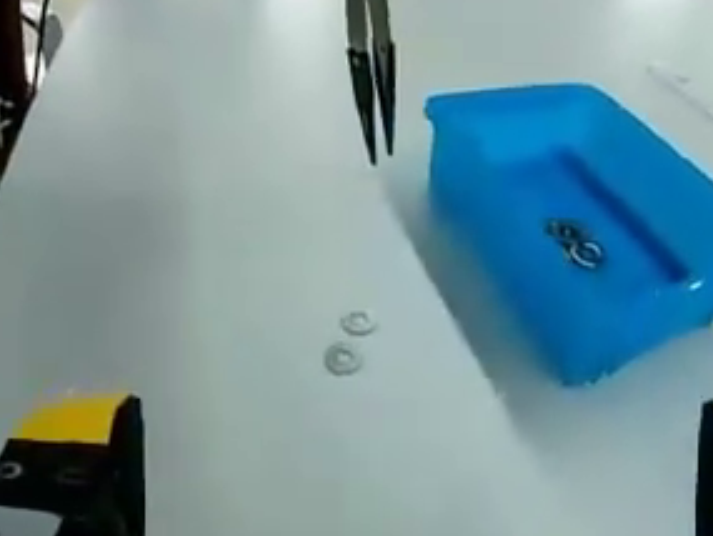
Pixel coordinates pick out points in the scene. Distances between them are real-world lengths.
The distance of pixel (186, 402) from pixel (574, 319) is about 6 inches.
In camera coordinates, pixel (696, 346) has a depth of 9 inches.
Seen from the camera, pixel (574, 319) lies at a depth of 8 inches.
Pixel (48, 151) is at a depth of 13 inches.
The camera sees pixel (684, 36) at a depth of 21 inches.
Of pixel (429, 28) and pixel (186, 402), the one sitting further away is pixel (429, 28).
Pixel (611, 209) has a depth from the camera of 11 inches.
